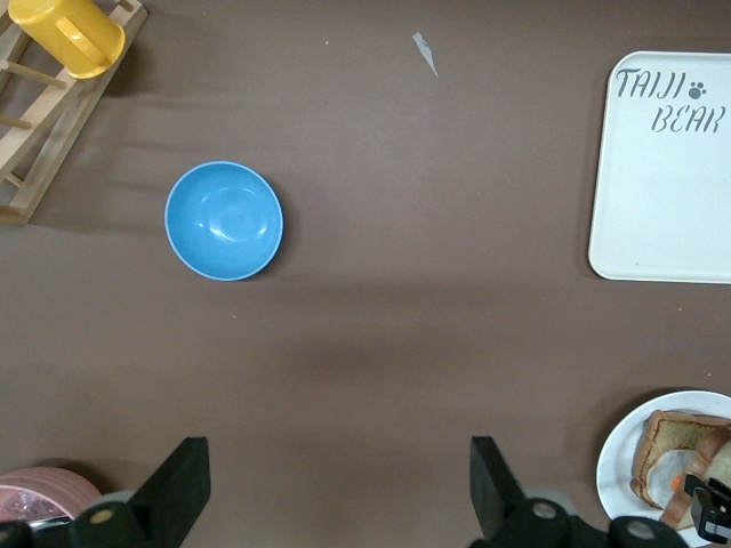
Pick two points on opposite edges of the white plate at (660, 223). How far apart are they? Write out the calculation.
True size ~ 26.3 cm
Edge pixels: (660, 53), (660, 280)
Size in pixels = 280 - 53 = 227 px
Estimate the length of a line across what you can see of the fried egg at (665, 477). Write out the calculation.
True size ~ 7.9 cm
Edge pixels: (649, 497), (689, 450)
Size in pixels = sqrt((689 - 649)**2 + (497 - 450)**2) = 62 px
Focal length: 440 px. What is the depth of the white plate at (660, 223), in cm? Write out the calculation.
Distance = focal length * true size / size in pixels = 440 * 26.3 / 227 = 51.0 cm
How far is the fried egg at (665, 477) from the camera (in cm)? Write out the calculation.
Distance = focal length * true size / size in pixels = 440 * 7.9 / 62 = 56.1 cm
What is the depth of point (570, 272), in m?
0.55
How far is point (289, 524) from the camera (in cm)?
62.0
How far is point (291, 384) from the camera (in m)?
0.58
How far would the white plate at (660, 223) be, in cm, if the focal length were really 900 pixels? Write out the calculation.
Distance = focal length * true size / size in pixels = 900 * 26.3 / 227 = 104.3 cm
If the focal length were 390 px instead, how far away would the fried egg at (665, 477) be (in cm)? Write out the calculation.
Distance = focal length * true size / size in pixels = 390 * 7.9 / 62 = 49.7 cm
